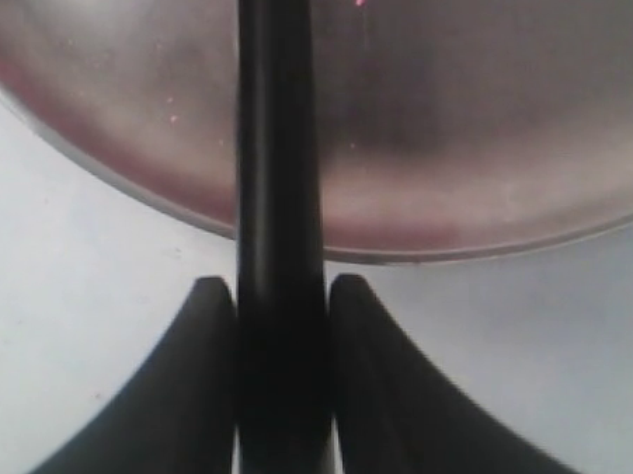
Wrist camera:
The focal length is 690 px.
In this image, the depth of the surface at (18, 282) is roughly 0.19 m.
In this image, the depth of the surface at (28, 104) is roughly 0.16 m.
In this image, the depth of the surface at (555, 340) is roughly 0.19 m.
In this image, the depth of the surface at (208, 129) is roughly 0.16 m.
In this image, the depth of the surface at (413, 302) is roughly 0.19 m.
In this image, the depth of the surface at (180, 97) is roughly 0.16 m.
